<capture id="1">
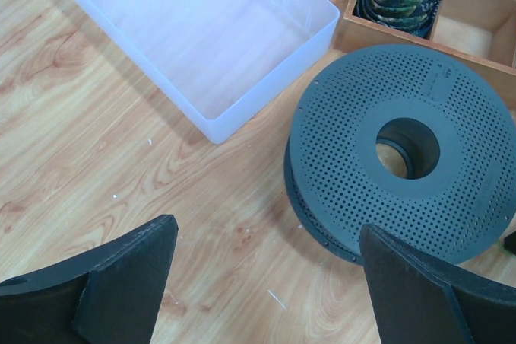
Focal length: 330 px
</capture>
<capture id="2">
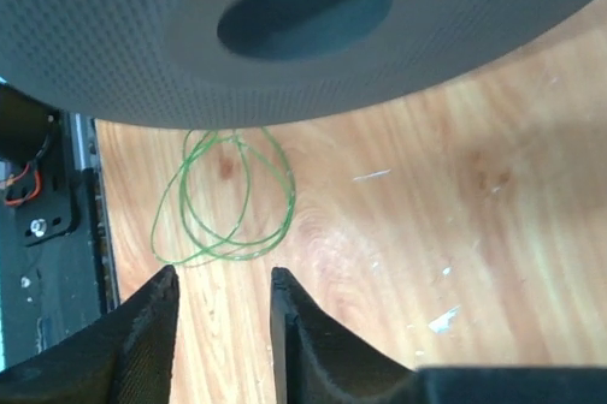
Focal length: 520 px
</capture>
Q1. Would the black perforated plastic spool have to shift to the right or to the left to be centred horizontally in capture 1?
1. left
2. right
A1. 1.

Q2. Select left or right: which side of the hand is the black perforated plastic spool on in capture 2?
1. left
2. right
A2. 1.

